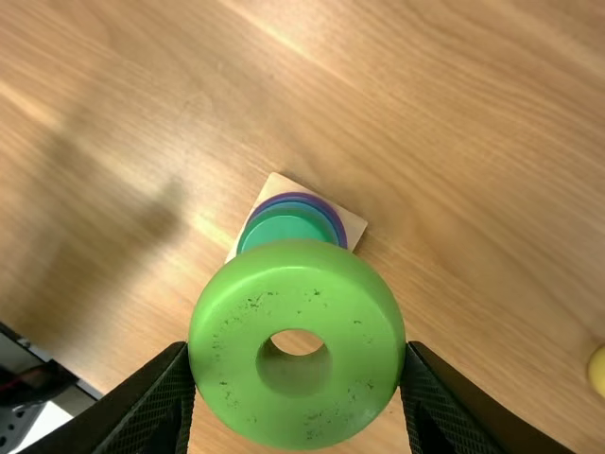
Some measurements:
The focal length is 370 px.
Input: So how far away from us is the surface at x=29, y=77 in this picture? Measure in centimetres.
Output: Maybe 31.0 centimetres.
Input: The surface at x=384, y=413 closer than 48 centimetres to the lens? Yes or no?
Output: yes
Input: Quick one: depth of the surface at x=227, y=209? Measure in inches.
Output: The camera is 12.1 inches from the surface at x=227, y=209.
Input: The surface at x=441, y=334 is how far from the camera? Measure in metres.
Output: Close to 0.302 metres.
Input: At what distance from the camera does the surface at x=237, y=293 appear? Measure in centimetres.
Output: It's roughly 7.9 centimetres from the lens.
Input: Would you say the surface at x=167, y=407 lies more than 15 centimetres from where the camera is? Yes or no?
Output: no
